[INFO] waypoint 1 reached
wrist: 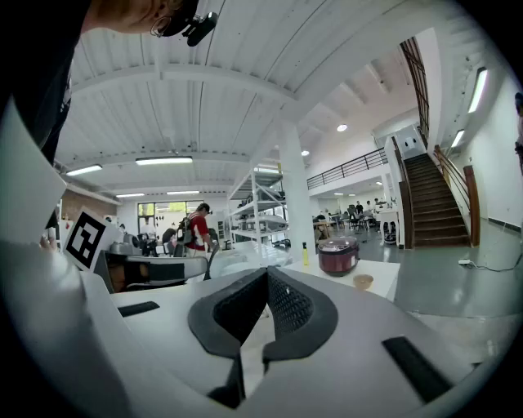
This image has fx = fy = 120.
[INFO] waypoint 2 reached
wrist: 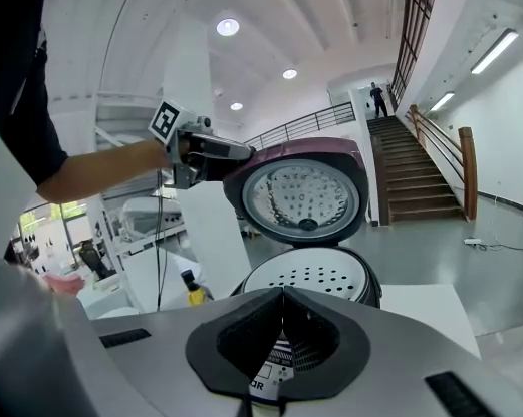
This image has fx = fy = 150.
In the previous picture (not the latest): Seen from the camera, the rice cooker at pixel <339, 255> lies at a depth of 0.66 meters.
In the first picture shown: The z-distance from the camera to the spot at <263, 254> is 2.04 meters.
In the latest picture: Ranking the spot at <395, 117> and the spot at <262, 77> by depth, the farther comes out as the spot at <262, 77>.
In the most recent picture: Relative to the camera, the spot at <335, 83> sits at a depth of 4.90 meters.
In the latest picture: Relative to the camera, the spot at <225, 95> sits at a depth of 5.85 meters.
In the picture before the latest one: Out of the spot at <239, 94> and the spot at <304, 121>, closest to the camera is the spot at <239, 94>.
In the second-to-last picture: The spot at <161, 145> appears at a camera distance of 1.86 meters.
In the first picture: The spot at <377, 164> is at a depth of 4.65 meters.
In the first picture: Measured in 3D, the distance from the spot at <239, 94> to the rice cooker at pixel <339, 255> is 2.08 meters.
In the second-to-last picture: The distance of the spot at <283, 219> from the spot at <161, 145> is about 2.78 meters.
